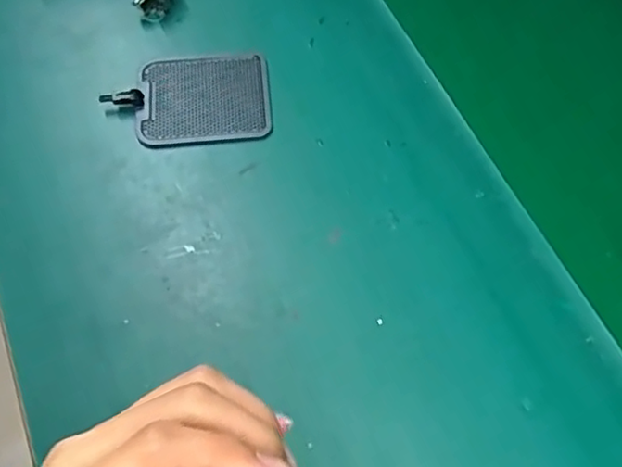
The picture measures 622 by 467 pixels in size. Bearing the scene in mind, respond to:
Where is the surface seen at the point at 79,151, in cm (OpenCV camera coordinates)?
(-17.0, -6.0, 46.0)

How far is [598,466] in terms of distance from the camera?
0.39 metres

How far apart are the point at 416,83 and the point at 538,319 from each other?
0.19 meters

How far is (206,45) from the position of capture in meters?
0.49

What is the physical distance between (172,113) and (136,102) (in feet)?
0.10

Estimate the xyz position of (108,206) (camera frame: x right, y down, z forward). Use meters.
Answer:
(-0.141, -0.019, 0.441)

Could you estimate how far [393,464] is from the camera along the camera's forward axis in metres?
0.40

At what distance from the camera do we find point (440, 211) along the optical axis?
17.45 inches

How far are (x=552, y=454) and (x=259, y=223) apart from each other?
0.742 ft

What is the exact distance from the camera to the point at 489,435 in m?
0.40

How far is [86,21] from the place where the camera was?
50.4 centimetres

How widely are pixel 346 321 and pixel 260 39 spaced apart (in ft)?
0.77

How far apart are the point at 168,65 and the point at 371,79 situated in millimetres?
157

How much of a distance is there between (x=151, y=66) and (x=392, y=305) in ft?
0.84

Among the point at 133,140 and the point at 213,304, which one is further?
the point at 133,140

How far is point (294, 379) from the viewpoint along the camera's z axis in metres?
0.41

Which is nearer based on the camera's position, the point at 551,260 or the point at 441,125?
the point at 551,260

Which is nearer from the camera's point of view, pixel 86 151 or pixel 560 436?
pixel 560 436

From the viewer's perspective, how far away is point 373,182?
451 millimetres

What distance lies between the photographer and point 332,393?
0.41 m

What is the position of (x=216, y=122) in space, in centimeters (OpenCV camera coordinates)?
(-7.0, -8.2, 46.5)
